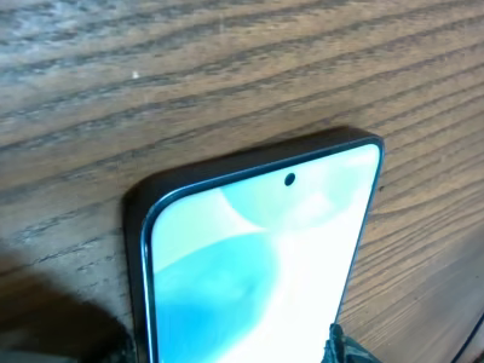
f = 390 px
Going by the hand-eye camera, the hand must shift toward the phone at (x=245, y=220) up.
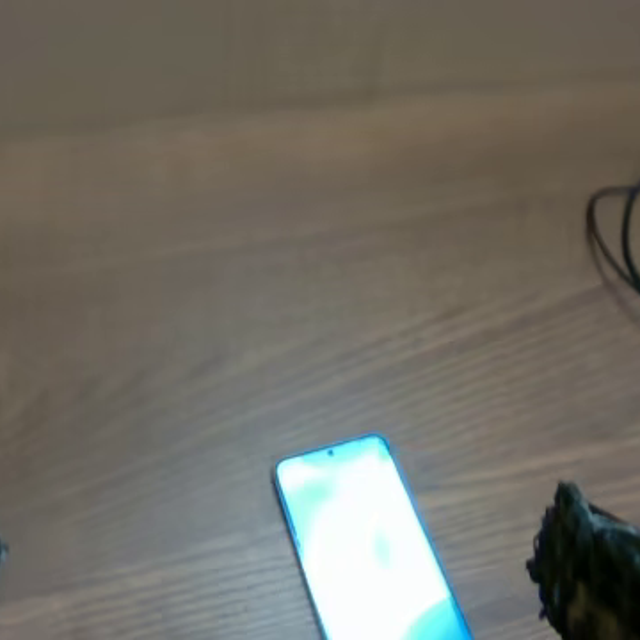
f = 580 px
Going by the hand-eye camera, the hand must shift toward the phone down.
